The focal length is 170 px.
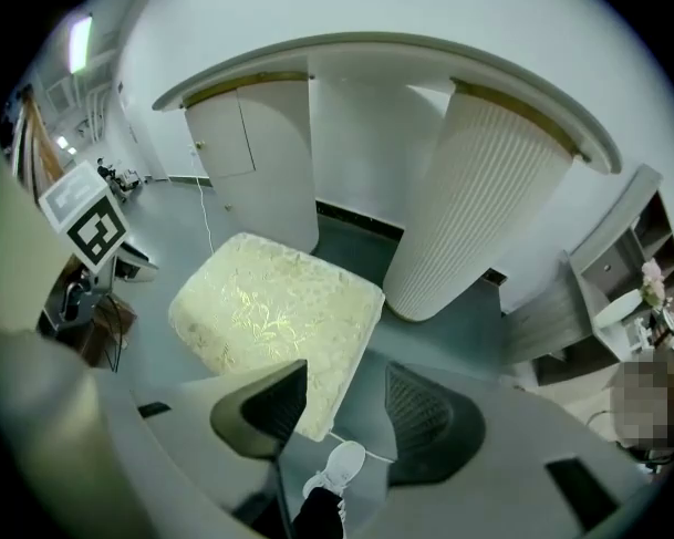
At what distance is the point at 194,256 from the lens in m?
0.859

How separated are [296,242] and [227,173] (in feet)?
1.268

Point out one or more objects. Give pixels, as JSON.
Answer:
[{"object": "stool", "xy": [271, 312]}]

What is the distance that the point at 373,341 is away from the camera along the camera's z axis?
0.645 m

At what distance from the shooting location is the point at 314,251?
89.1 cm

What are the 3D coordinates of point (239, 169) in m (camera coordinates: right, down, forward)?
(-0.290, -0.298, 0.421)

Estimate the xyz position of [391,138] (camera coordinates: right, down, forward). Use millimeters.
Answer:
(221, -549, 581)

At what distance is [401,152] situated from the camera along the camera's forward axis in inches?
23.70

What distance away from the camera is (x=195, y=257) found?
33.67 inches

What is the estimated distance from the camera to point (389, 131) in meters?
0.562

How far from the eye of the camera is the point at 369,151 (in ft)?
2.187

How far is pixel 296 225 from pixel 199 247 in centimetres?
74.5

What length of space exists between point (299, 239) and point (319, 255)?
17.9cm

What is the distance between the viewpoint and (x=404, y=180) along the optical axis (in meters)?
0.689
